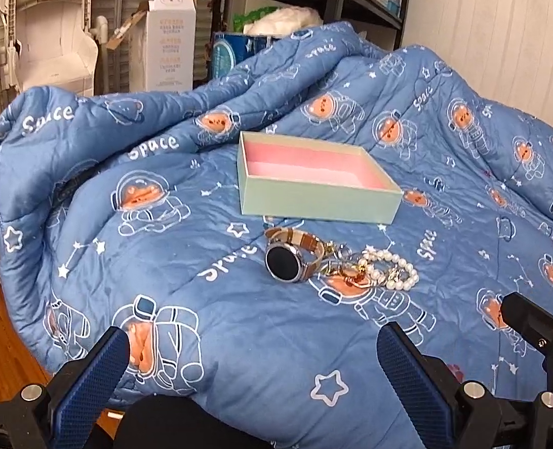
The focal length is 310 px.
the spot at x=388, y=243 depth (from camera)	0.360 m.
nearer of the spot at x=309, y=34 and the spot at x=178, y=383	The spot at x=178, y=383.
how much farther the spot at x=227, y=129 is than the spot at x=194, y=373	0.277 m.
measured distance the spot at x=178, y=383 to the spot at x=388, y=243	0.279 m.
the spot at x=10, y=267 observed depth	0.246 m.
the spot at x=40, y=405 z-depth	0.052 m.
